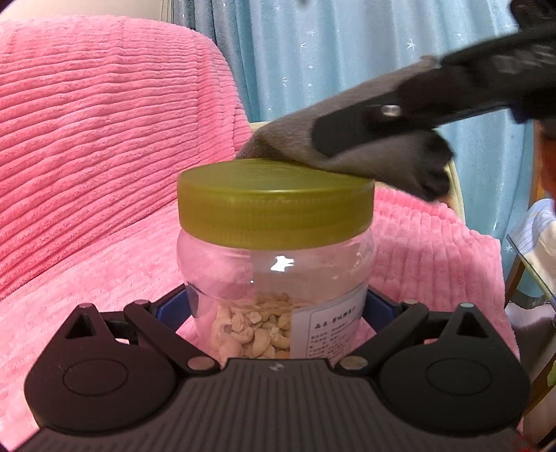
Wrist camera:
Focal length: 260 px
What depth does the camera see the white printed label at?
approx. 0.102 meters
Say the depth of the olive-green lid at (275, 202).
approx. 0.083 meters
